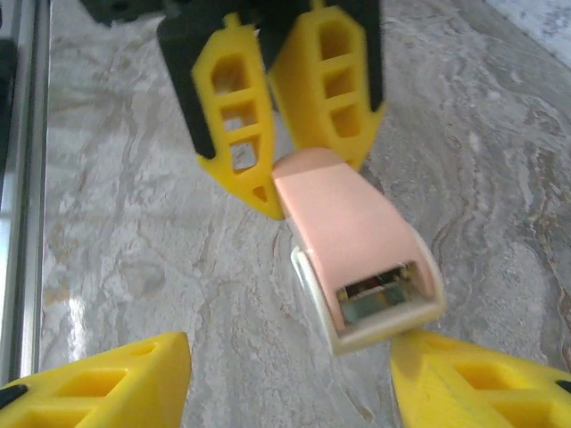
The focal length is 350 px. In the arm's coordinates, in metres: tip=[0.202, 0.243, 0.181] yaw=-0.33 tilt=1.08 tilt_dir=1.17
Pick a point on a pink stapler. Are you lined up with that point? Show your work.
Pink stapler: at (369, 274)
Spot straight below the gripper: (290, 346)
Error right in the image ≈ 0.011 m
Error up in the image ≈ 0.004 m
Image right, in the arm's axes = (cos(yaw), sin(yaw)) = (cos(-0.33), sin(-0.33)) = (0.946, -0.324)
Image up, in the arm's axes = (-sin(yaw), cos(yaw)) = (0.324, 0.946)
Move = error right × image right + error up × image up = 0.011 × (0.946, -0.324) + 0.004 × (0.324, 0.946) = (0.012, 0.000) m
Target = tip + move = (0.202, 0.243) + (0.012, 0.000) = (0.214, 0.243) m
Distance to move = √(0.012² + 0.000²) = 0.012 m
Lined up (within 0.02 m)? 0.012 < 0.02, so yes
